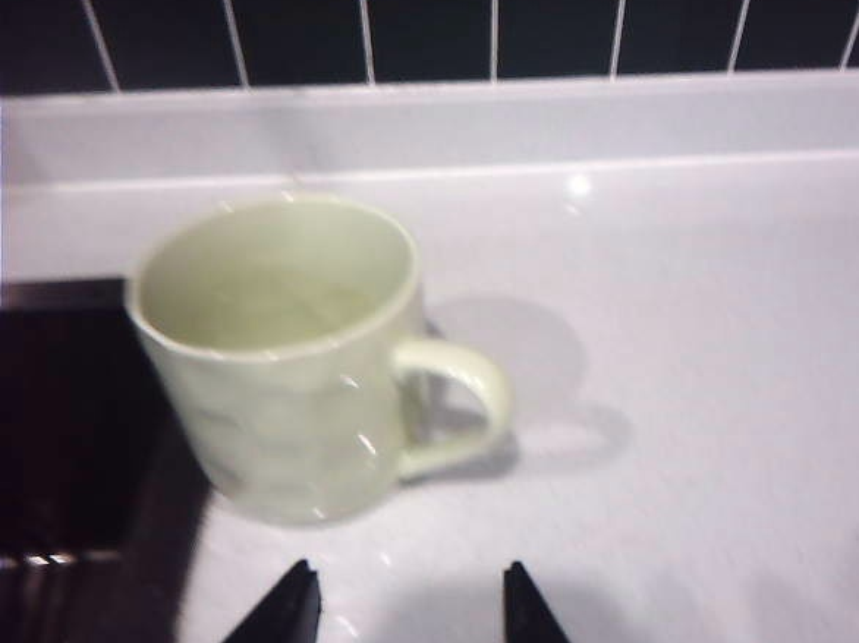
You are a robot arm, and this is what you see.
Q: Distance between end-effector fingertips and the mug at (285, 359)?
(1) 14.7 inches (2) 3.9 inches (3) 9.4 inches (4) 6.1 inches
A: 2
